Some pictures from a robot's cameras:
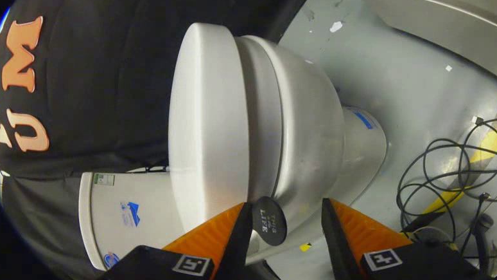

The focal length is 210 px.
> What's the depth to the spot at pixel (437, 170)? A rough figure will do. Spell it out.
Twenty-four centimetres.
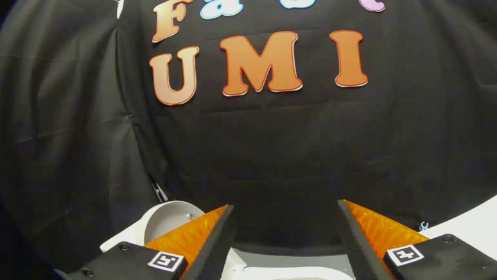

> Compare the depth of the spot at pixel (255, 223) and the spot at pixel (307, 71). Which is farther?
The spot at pixel (255, 223).
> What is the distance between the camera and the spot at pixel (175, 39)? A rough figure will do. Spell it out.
One hundred centimetres.
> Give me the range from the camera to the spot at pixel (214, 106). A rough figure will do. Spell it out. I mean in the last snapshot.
One hundred one centimetres.
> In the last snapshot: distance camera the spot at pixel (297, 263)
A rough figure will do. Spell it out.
One hundred twenty-three centimetres.
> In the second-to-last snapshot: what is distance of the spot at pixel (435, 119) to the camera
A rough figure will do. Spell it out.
Twenty-five centimetres.
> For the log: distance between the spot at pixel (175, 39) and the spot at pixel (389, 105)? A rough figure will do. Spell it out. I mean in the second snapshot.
One hundred nineteen centimetres.
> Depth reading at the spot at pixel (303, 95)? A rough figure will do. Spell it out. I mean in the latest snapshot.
Ninety-one centimetres.
